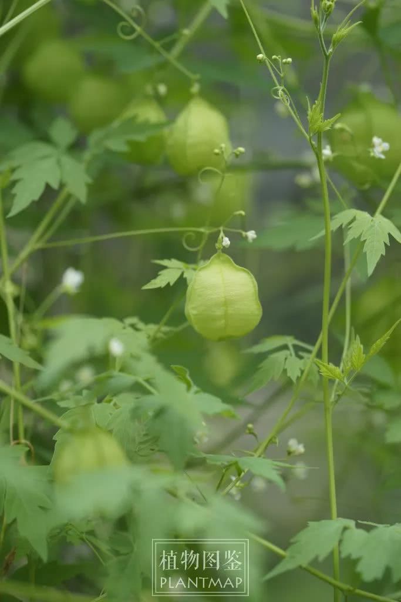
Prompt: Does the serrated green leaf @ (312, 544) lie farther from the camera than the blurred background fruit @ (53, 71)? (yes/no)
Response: No.

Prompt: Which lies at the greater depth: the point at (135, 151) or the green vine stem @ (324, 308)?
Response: point at (135, 151)

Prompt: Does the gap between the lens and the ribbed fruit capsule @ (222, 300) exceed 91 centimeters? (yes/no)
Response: No.

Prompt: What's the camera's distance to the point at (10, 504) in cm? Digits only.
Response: 38.2

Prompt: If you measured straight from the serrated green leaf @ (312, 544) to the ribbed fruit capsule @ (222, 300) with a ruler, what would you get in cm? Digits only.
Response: 8.9

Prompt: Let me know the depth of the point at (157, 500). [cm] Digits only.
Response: 33.4

